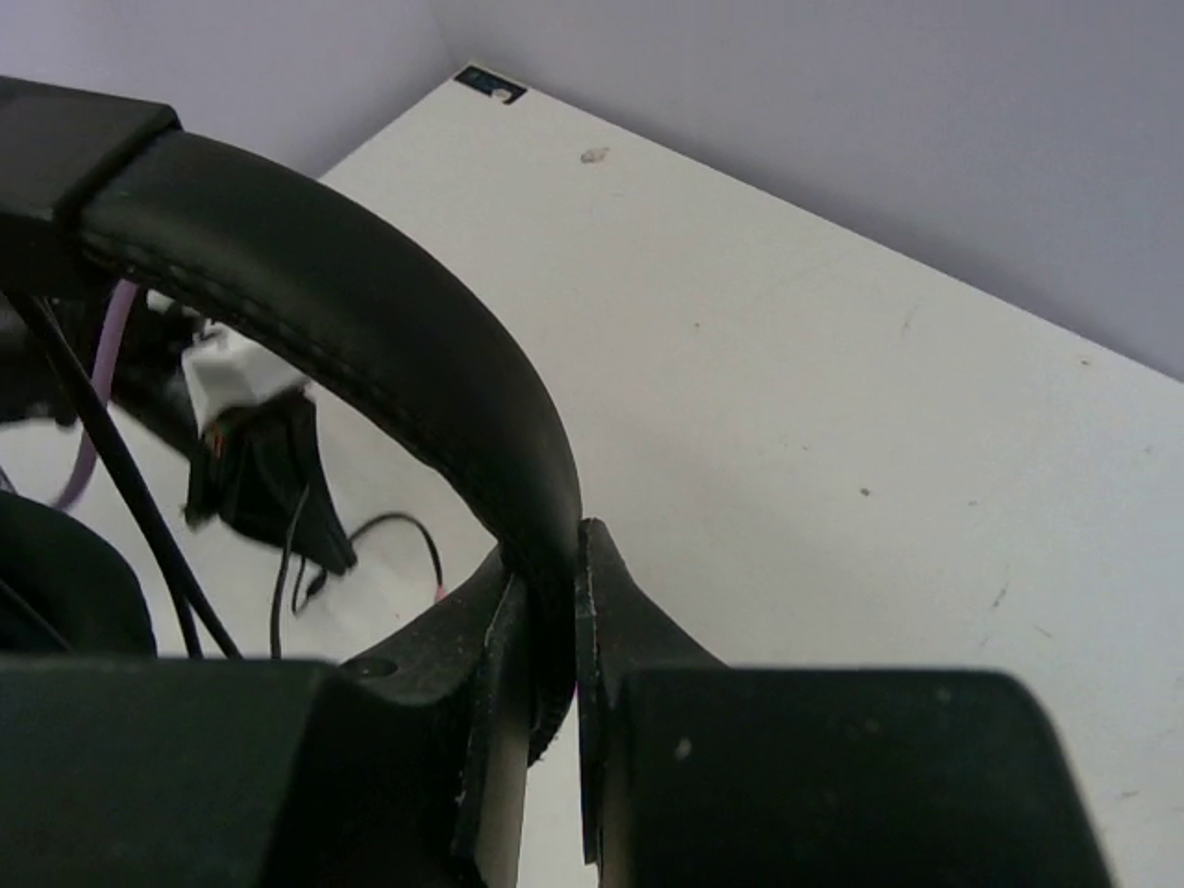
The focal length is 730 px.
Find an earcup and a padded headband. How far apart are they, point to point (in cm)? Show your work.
Earcup: pixel (60, 565), depth ~ 16.3 cm
Padded headband: pixel (248, 241), depth ~ 8.1 cm
Gap across the image ~ 9.6 cm
Depth gap = 16.3 - 8.1 = 8.2 cm
Straight-line distance = sqrt(gap across the image**2 + depth gap**2) = sqrt(9.6**2 + 8.2**2) = 12.6 cm
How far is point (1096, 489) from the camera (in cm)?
50.8
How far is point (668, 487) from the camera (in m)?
0.570
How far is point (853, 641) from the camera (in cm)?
48.7
